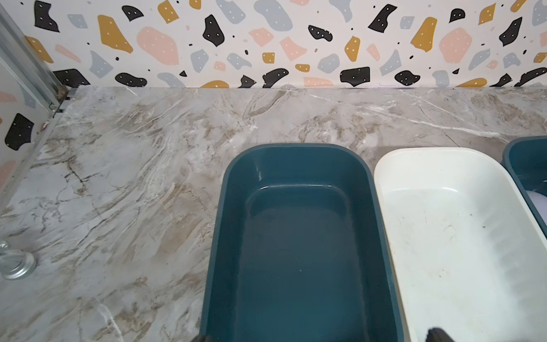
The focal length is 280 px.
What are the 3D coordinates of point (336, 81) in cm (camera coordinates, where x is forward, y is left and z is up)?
(51.7, -12.1, 15.4)

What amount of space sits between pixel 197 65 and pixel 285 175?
266 mm

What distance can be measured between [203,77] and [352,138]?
28.1 centimetres

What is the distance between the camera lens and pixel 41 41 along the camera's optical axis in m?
0.487

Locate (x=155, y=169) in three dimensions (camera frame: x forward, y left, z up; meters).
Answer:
(0.409, 0.156, -0.001)

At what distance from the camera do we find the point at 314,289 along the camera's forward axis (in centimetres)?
28.9

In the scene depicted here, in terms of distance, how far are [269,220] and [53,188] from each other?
28.3 cm

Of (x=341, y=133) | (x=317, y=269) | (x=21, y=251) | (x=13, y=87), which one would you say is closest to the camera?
(x=317, y=269)

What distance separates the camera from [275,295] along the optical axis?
29.0 cm

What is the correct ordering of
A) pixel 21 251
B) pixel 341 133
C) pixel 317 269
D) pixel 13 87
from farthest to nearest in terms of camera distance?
pixel 13 87
pixel 341 133
pixel 21 251
pixel 317 269

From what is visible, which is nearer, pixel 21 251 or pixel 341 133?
pixel 21 251

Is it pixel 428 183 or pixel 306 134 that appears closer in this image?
pixel 428 183

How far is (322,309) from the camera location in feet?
0.907

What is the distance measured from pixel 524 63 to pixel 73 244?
75.5 centimetres

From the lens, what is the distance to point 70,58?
506mm

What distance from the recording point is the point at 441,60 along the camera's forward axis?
0.477 m

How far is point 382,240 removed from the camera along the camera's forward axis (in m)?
0.251

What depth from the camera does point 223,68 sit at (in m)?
0.507

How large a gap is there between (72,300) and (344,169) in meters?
0.320

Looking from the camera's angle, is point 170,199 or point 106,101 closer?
point 170,199

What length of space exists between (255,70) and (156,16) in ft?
0.512

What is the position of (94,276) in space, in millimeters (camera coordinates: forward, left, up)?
(327, 190, -108)

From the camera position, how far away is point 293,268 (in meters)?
0.304
